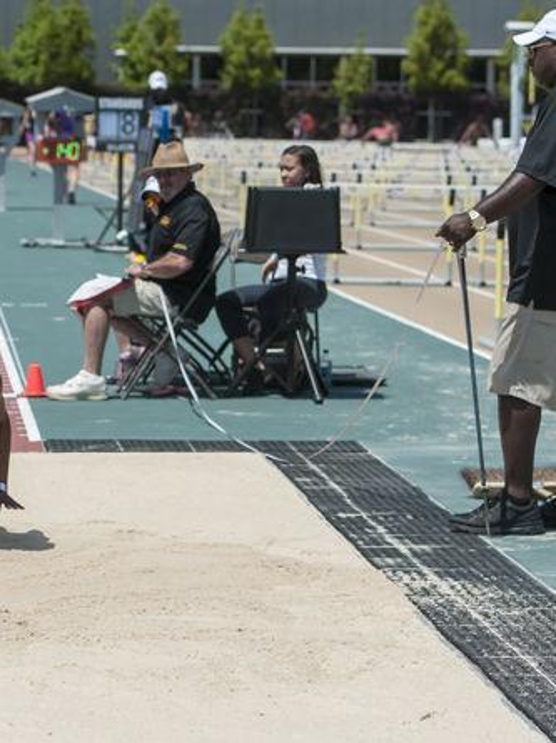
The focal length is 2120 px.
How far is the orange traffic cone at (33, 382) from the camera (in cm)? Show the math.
Edges: (33, 362), (35, 397)
Actual span ≈ 21.6 cm
Span in the image = √((35 - 33)² + (397 - 362)²) = 35 px
Depth = focal length × actual span / span in the image = 2120 × 21.6 / 35 = 1308.3 cm
